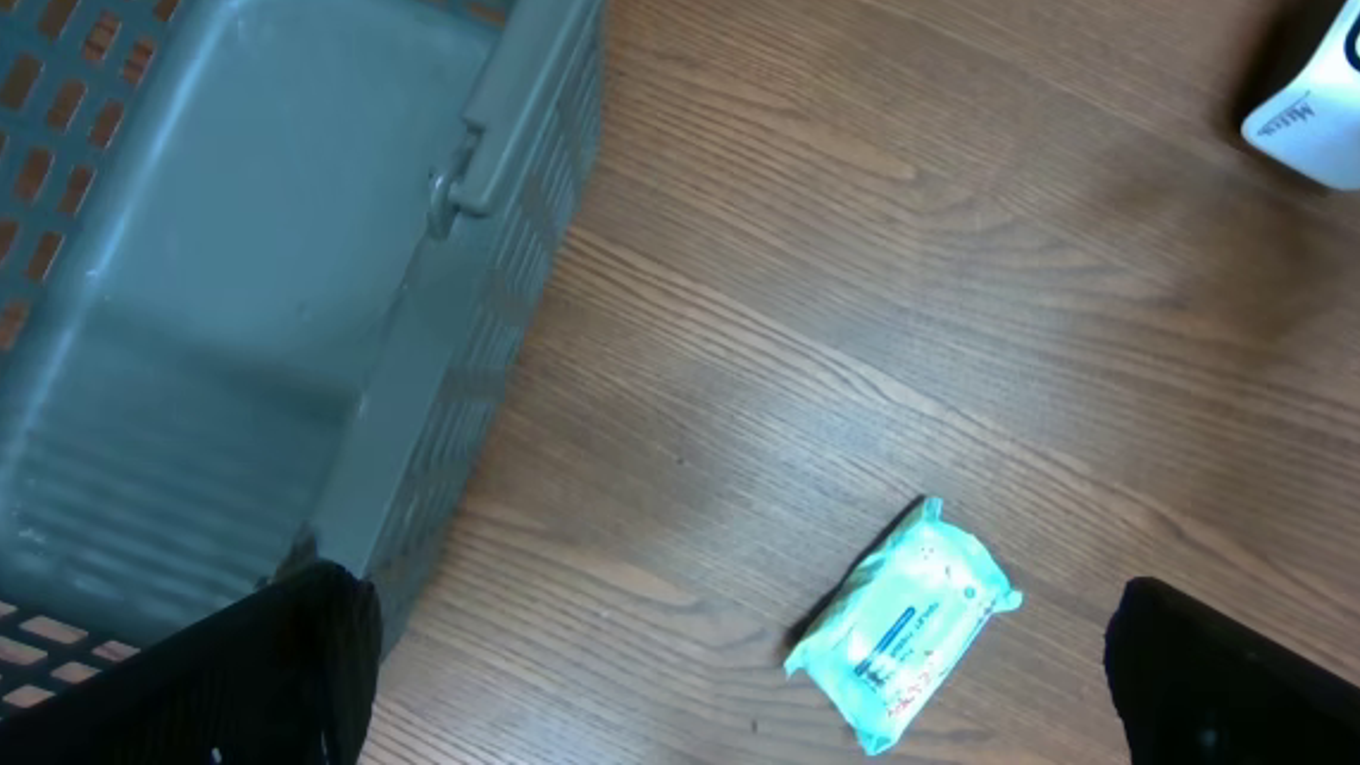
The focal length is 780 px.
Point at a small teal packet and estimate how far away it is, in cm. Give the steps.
Pixel: (884, 644)
Endpoints: (834, 701), (977, 541)
Apparent size = √((977 - 834)² + (701 - 541)²) = 215 px
Physical size ≈ 11.7 cm
Distance = focal length × physical size / apparent size = 780 × 11.7 / 215 = 42.4 cm
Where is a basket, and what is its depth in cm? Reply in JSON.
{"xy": [287, 84], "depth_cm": 44.0}
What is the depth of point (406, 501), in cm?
25.8
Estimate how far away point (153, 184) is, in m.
0.428
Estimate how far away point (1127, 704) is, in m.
0.092
